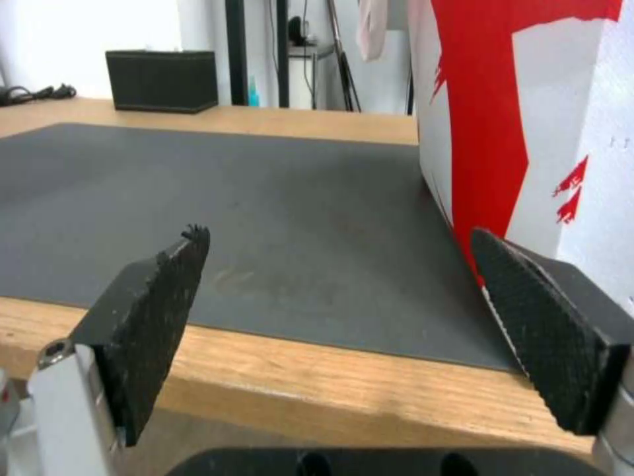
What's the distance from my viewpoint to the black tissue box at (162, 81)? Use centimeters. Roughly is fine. Maybe 70 centimeters.
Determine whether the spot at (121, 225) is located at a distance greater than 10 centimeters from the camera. Yes.
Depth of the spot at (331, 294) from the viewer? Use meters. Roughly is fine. About 0.25 meters from the camera.
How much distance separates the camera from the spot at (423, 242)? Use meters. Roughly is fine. 0.31 meters or so.
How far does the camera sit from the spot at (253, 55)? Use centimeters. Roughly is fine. The camera is 133 centimeters from the spot at (253, 55).
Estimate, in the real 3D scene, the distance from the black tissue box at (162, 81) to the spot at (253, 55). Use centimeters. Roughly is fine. Around 70 centimeters.
